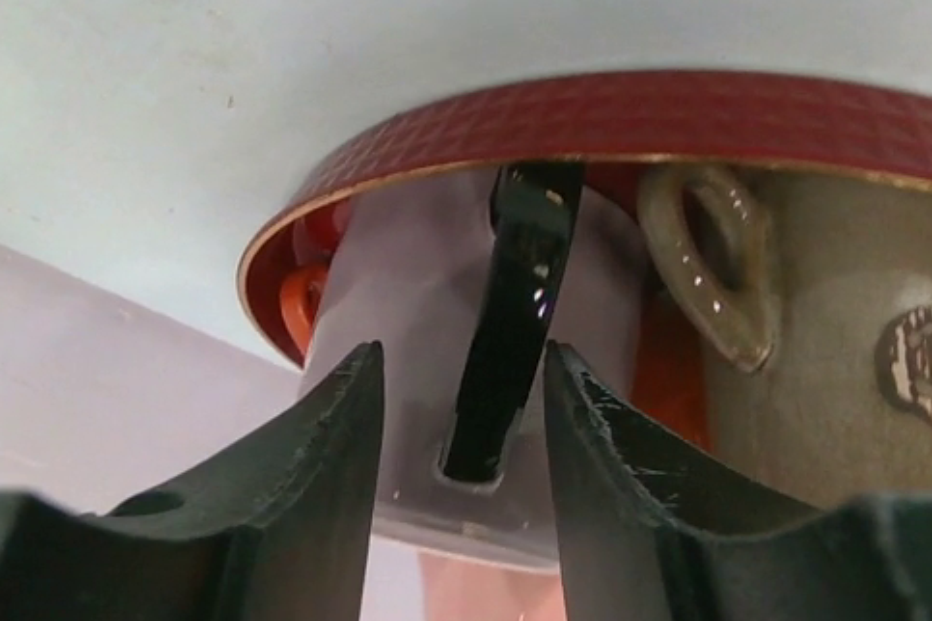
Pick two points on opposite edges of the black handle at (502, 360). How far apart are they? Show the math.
True span ~ 6.2 cm
Edge pixels: (478, 486), (542, 162)
Apparent span = sqrt((542 - 478)**2 + (486 - 162)**2) = 330 px
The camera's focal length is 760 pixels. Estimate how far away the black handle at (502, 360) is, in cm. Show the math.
Depth = focal length * true span / apparent span = 760 * 6.2 / 330 = 14.3 cm
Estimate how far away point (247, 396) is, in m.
0.417
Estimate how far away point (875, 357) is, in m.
0.131
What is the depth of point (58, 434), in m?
0.345
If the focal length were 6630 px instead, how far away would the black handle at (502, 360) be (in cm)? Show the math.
Depth = focal length * true span / apparent span = 6630 * 6.2 / 330 = 124.6 cm
